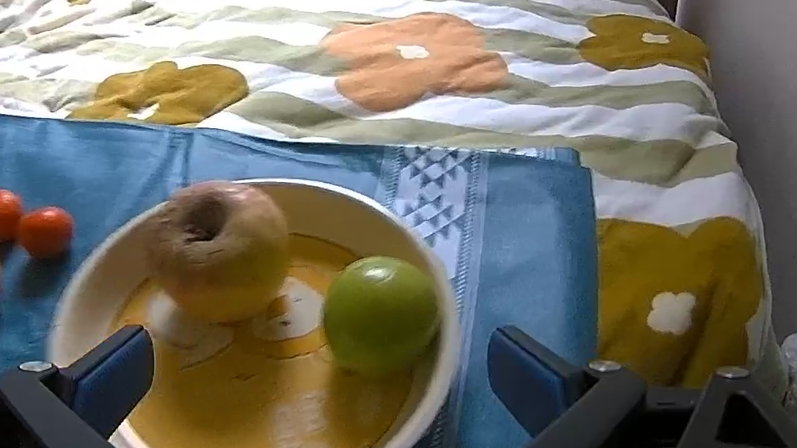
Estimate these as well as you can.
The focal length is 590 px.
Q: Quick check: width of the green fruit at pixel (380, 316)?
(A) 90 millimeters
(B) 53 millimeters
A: (B)
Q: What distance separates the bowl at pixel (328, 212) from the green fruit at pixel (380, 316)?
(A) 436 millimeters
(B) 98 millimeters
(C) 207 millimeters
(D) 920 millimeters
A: (B)
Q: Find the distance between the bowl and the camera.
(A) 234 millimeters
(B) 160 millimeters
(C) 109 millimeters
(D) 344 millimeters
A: (D)
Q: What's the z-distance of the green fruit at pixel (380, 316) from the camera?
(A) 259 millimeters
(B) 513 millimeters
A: (A)
